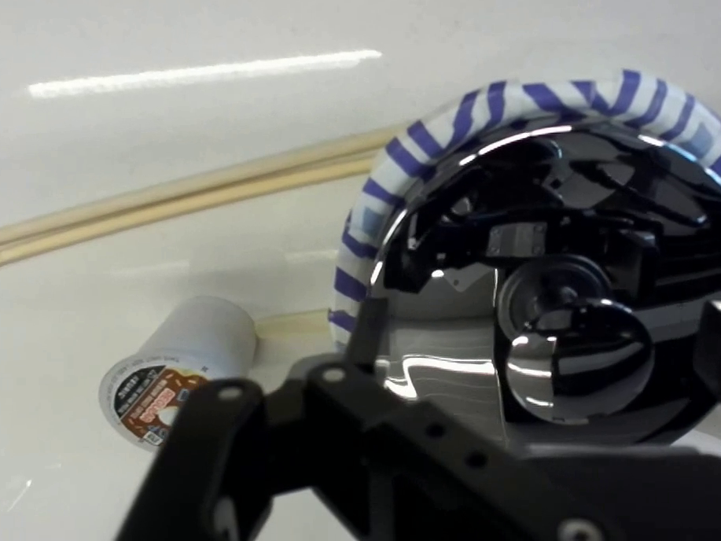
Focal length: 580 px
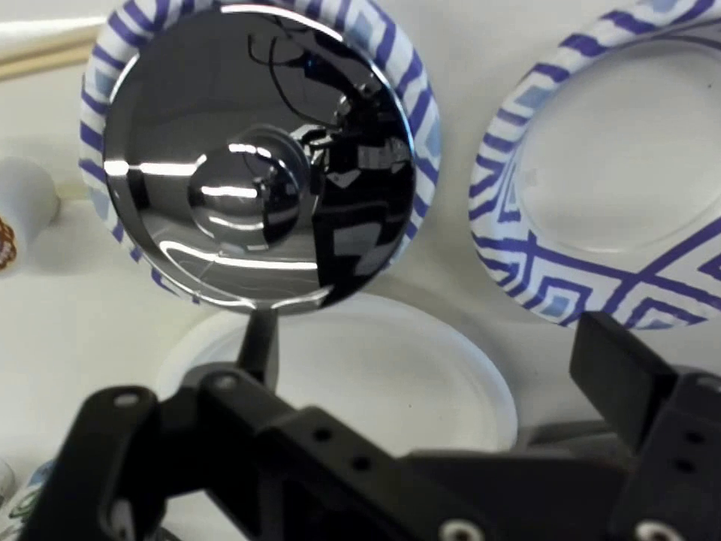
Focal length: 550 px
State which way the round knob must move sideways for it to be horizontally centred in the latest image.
Right.
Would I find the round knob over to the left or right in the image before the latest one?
Right.
